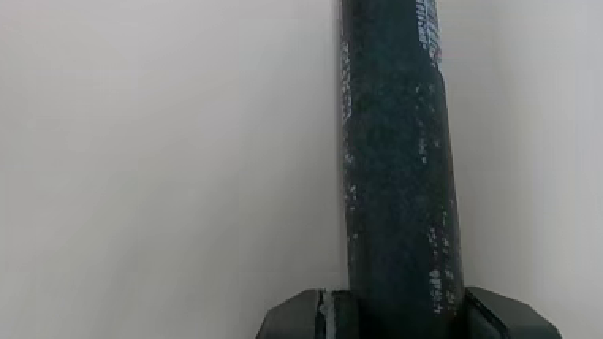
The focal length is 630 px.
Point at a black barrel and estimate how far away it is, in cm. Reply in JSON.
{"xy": [405, 271], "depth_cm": 8.5}
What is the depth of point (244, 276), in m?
0.103
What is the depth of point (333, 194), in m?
0.111
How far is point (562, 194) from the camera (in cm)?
10.9
